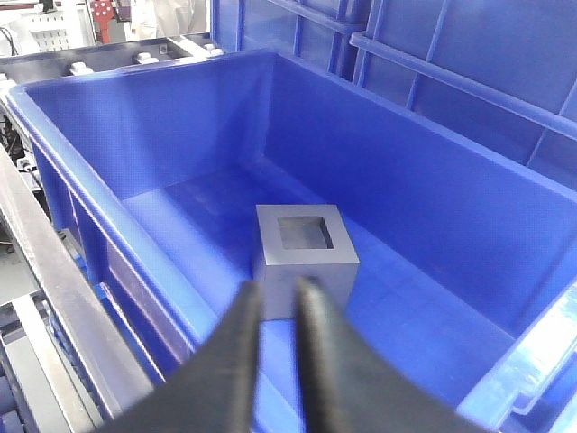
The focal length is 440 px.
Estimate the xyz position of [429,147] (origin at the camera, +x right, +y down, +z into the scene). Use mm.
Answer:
(162, -53, 472)

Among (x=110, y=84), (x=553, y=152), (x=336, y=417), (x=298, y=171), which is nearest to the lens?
(x=336, y=417)

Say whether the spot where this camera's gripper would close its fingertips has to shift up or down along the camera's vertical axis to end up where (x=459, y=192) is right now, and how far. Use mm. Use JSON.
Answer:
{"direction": "up", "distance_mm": 35}

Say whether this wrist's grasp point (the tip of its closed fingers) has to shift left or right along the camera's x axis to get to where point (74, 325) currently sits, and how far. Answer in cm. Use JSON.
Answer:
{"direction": "left", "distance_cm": 18.1}

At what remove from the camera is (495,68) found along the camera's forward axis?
1.901 ft

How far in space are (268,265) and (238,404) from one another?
337 mm

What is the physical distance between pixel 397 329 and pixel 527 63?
363 millimetres

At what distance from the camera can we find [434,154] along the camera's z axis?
0.47 m

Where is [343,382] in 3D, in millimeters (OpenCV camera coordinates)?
(11, 30, 72)

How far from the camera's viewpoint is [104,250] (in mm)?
402

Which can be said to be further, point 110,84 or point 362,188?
point 362,188

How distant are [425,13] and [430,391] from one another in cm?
48.9

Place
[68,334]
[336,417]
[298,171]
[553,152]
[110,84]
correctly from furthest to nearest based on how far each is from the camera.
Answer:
[298,171] > [553,152] > [110,84] > [68,334] > [336,417]

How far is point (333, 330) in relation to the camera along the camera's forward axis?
0.09 meters

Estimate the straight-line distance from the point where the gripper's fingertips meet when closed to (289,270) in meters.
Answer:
0.29

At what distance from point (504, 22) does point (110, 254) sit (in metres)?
0.52

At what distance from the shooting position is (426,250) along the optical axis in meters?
0.51

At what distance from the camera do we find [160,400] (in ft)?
0.22

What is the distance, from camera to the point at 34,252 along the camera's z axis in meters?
0.47

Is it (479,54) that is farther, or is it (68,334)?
(479,54)

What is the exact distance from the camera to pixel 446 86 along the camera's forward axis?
2.057 feet

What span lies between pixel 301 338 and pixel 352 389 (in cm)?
3.8

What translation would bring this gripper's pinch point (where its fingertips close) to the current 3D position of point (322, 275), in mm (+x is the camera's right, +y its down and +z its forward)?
(42, 44, 298)

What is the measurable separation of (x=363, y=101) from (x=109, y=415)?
404 mm

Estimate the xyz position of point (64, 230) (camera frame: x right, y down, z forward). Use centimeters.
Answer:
(-24.1, 3.8, 50.7)

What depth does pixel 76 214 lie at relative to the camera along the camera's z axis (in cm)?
39.5

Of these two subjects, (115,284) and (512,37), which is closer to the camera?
(115,284)
